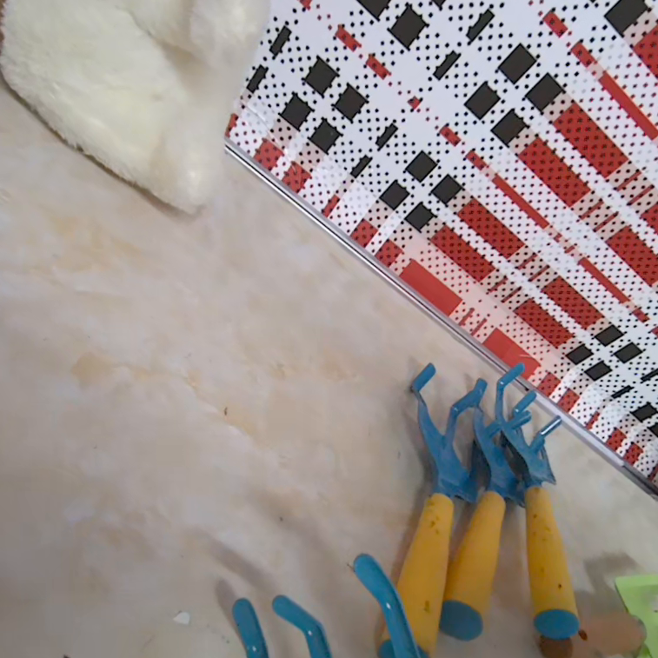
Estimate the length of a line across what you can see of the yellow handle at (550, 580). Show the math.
Physical size ≈ 10.0 cm
Edge pixels: (538, 486), (559, 639)
Size in the image = √((559 − 538)² + (639 − 486)²) = 154 px
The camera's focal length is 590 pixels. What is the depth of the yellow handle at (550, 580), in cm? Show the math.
Depth = focal length × physical size ÷ size in the image = 590 × 10.0 ÷ 154 = 38.3 cm
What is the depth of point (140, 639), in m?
0.219
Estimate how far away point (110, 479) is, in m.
0.246
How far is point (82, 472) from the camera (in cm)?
23.9
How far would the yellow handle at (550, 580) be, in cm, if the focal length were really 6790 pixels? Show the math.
Depth = focal length × physical size ÷ size in the image = 6790 × 10.0 ÷ 154 = 440.9 cm
